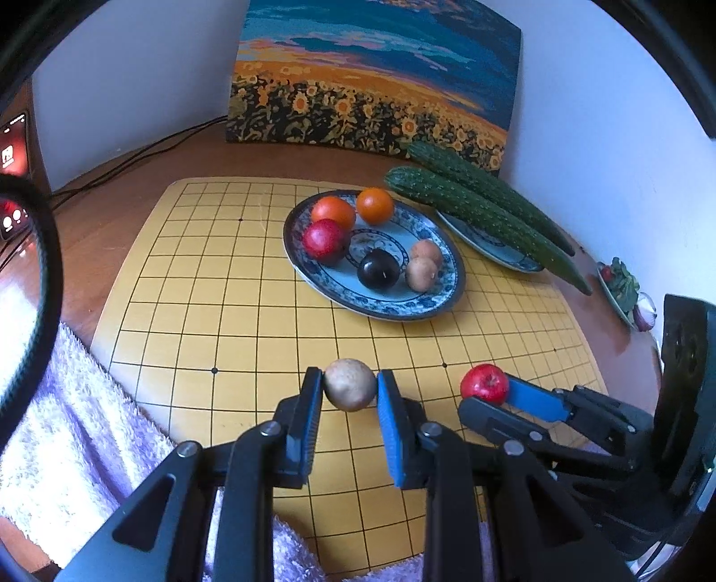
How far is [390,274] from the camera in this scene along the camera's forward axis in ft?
0.592

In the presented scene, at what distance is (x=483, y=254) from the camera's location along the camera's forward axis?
243 millimetres

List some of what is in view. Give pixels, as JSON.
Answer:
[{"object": "lilac fluffy towel", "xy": [66, 447]}]

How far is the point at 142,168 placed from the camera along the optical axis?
254mm

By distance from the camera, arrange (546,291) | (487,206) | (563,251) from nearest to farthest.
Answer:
(487,206), (546,291), (563,251)

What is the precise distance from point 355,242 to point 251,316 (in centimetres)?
10.5

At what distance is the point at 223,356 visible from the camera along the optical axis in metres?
0.142

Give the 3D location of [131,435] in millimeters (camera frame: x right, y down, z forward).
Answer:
(-105, 63, 91)

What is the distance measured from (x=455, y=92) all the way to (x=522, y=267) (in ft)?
1.087

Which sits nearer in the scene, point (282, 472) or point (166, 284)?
point (282, 472)

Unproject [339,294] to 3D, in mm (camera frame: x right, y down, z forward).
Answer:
(-5, -7, 177)

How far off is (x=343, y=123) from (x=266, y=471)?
42.2 centimetres

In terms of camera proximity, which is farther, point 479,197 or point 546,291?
point 546,291

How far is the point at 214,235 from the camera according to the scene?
0.646 feet

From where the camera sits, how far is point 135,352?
12.7 centimetres

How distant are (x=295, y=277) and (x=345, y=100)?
313 mm

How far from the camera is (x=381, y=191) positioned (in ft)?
0.735

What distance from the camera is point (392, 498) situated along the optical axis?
11.5 centimetres
